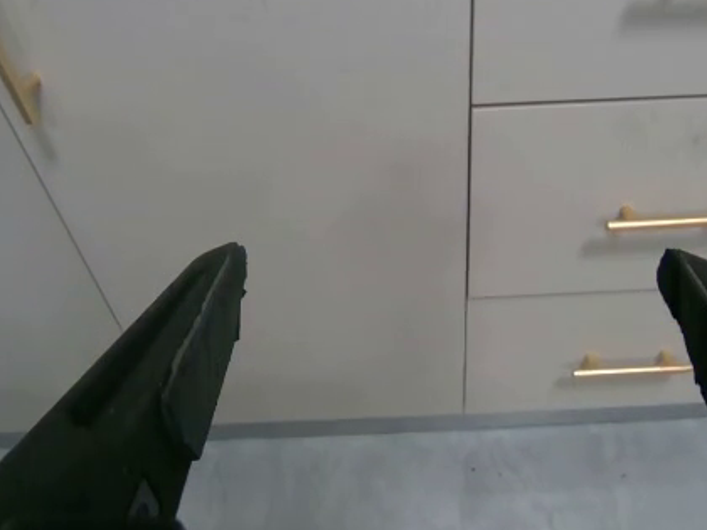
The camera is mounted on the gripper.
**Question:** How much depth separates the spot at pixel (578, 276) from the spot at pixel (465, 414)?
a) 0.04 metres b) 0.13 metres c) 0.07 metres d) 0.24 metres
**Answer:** b) 0.13 metres

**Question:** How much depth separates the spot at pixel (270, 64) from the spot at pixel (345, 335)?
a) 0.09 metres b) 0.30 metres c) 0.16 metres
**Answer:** c) 0.16 metres

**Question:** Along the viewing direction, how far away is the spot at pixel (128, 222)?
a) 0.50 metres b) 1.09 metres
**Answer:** a) 0.50 metres

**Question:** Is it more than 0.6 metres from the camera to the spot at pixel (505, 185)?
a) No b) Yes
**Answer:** a) No

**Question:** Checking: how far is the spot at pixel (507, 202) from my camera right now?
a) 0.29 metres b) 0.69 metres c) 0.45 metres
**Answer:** c) 0.45 metres

